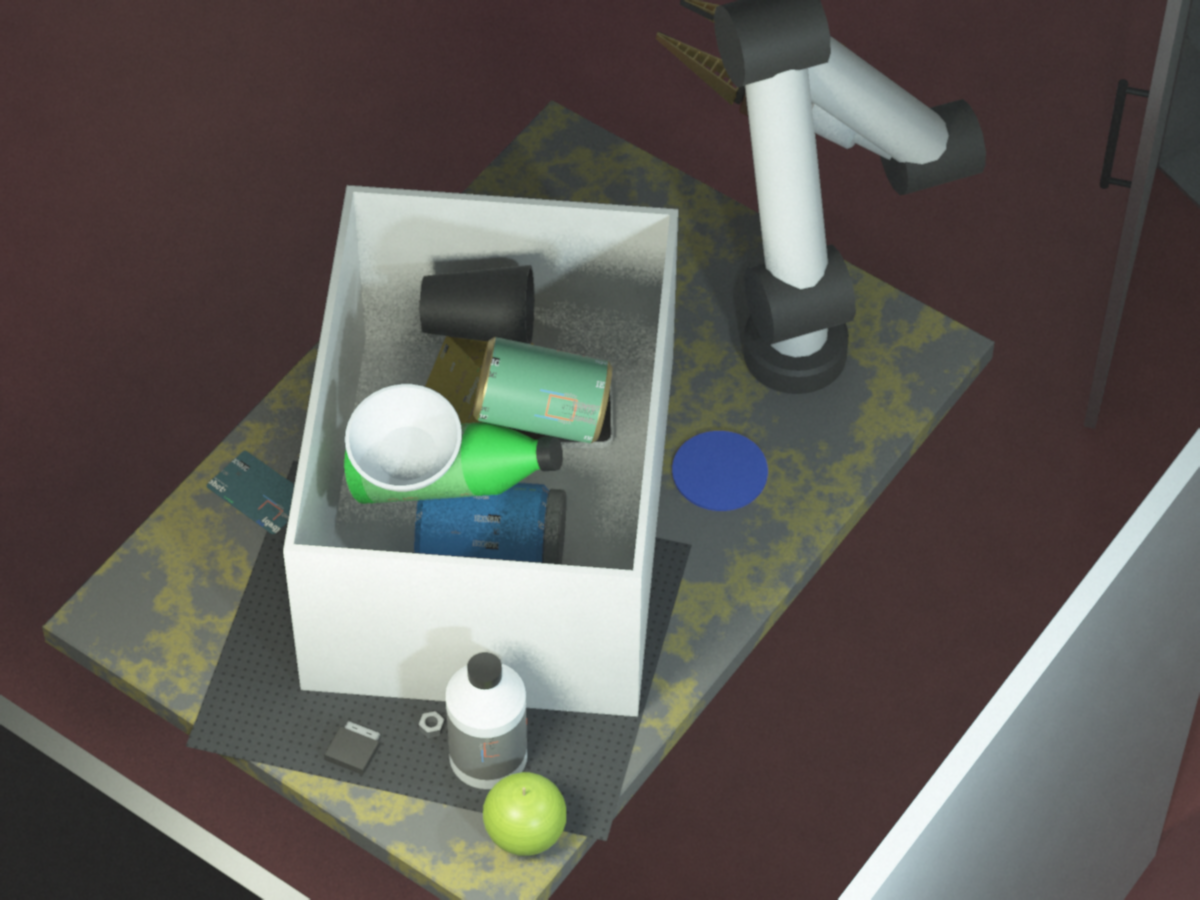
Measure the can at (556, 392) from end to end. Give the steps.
Real span: about 11.0 cm
Edges: (480, 377), (606, 403)
Apparent span = sqrt((606 - 480)^2 + (403 - 377)^2) = 129 px
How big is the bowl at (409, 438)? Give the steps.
Real span: about 9.9 cm
Edges: (346, 438), (460, 438)
Apparent span = 460 - 346 = 114 px
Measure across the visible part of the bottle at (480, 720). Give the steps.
Real span: about 6.6 cm
Edges: (447, 721), (525, 719)
Apparent span = sqrt((525 - 447)^2 + (721 - 719)^2) = 78 px
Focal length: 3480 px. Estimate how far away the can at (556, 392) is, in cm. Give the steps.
Distance = focal length * real span / apparent span = 3480 * 11.0 / 129 = 296.7 cm
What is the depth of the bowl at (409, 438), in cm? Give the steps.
Distance = focal length * real span / apparent span = 3480 * 9.9 / 114 = 302.2 cm
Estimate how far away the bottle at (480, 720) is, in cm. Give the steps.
Distance = focal length * real span / apparent span = 3480 * 6.6 / 78 = 294.5 cm
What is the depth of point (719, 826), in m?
3.839
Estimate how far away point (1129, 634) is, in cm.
309.3
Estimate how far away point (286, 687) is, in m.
3.095
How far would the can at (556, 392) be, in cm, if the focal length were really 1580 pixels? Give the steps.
Distance = focal length * real span / apparent span = 1580 * 11.0 / 129 = 134.7 cm
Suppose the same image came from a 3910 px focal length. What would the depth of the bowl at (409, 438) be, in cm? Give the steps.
Distance = focal length * real span / apparent span = 3910 * 9.9 / 114 = 339.6 cm
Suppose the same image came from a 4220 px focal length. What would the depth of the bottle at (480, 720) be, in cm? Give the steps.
Distance = focal length * real span / apparent span = 4220 * 6.6 / 78 = 357.1 cm
